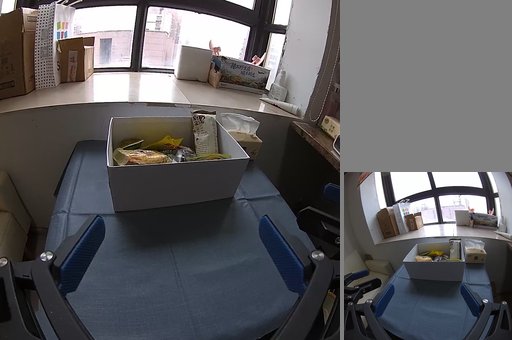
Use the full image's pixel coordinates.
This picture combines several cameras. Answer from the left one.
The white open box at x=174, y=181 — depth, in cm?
35.8 cm.
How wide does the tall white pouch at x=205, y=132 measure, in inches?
2.6 in.
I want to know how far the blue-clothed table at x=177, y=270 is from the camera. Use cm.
28.5 cm.
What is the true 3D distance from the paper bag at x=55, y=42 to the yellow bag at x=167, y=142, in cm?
70.1 cm.
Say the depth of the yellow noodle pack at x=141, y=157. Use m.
0.376 m.
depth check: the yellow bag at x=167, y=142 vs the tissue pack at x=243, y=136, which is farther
The tissue pack.
